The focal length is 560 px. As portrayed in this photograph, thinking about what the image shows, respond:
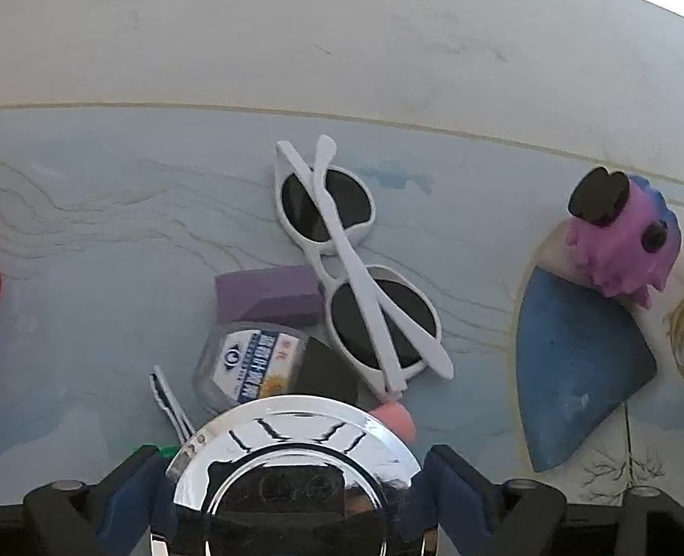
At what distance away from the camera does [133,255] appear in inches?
8.69

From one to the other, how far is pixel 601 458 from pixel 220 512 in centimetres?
14.5

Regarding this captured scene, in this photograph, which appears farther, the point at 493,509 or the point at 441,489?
the point at 441,489

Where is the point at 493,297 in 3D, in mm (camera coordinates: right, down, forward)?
(63, 7, 228)

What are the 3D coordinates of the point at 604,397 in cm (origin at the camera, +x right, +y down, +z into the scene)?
(10.7, 4.6, 20.6)

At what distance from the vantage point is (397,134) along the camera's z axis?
28.1 cm

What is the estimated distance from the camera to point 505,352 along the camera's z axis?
0.213 m

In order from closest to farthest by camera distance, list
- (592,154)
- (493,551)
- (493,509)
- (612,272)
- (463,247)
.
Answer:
(493,551)
(493,509)
(612,272)
(463,247)
(592,154)

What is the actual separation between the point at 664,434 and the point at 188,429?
0.187 m

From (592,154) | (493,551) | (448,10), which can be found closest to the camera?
(493,551)

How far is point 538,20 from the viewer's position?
38.7 cm

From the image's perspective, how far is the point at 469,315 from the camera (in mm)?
221

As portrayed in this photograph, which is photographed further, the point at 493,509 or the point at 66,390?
the point at 66,390

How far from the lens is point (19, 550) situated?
77 mm

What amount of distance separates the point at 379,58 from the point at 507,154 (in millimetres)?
101

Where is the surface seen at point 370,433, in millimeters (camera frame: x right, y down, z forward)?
(8, 39, 138)

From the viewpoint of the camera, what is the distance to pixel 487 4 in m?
0.389

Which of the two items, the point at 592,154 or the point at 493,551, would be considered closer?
the point at 493,551

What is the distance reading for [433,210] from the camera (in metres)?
0.252

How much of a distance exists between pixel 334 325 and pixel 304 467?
0.076 meters

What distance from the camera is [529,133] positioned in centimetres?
29.7

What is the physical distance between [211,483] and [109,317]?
101 mm

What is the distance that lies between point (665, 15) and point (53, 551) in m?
0.625
